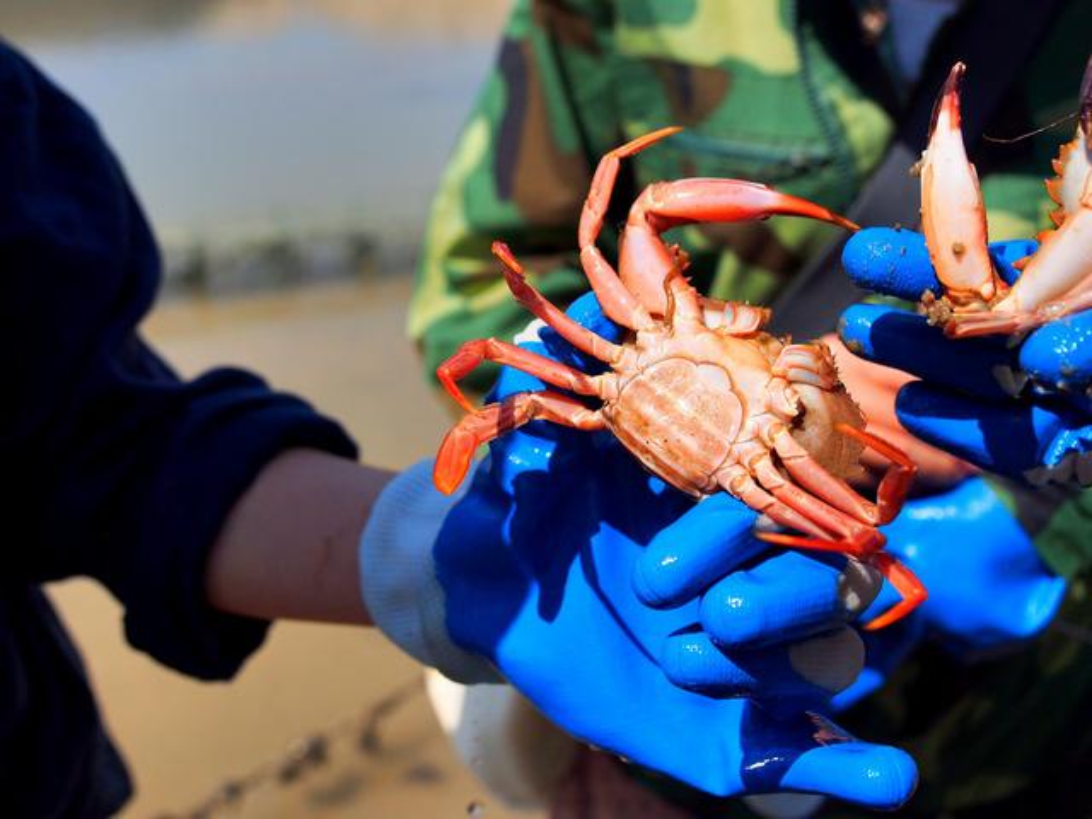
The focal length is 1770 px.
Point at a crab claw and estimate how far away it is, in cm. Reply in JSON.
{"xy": [954, 210], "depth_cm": 52.5}
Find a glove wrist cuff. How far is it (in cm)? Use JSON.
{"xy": [413, 575], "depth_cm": 64.6}
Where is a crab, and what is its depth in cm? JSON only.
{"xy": [697, 381], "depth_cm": 60.4}
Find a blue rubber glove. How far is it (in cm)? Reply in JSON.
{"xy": [628, 649], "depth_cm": 60.3}
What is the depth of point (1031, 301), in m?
0.521
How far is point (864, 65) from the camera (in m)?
0.750
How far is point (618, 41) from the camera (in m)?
0.792
